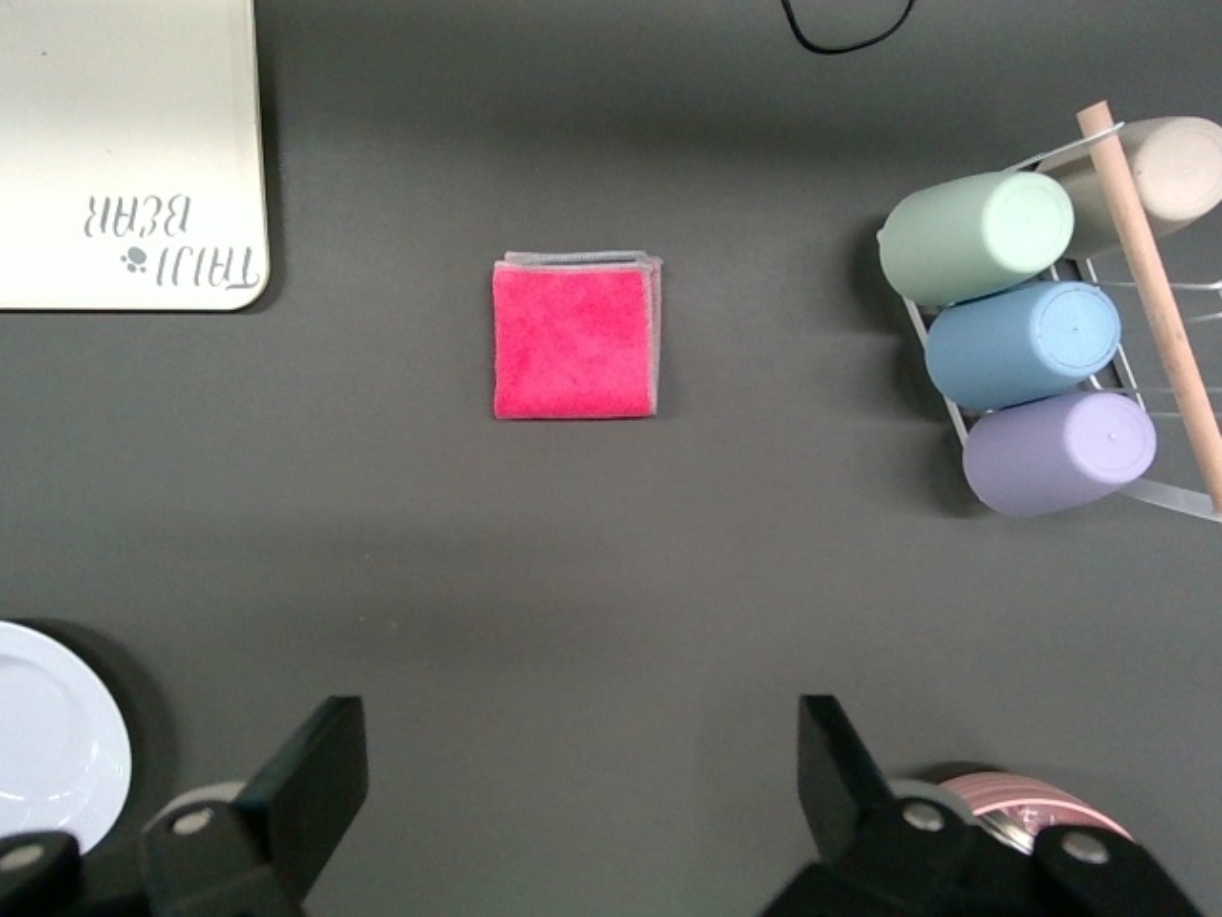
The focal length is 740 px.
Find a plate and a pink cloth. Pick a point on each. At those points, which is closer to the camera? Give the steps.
Plate: pixel (65, 746), depth ≈ 61.3 cm
Pink cloth: pixel (579, 316), depth ≈ 53.6 cm
Compare the depths: 53.6 < 61.3
Answer: pink cloth
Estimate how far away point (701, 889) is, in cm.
62.6
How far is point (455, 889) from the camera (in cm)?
63.4
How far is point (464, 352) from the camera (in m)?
0.564
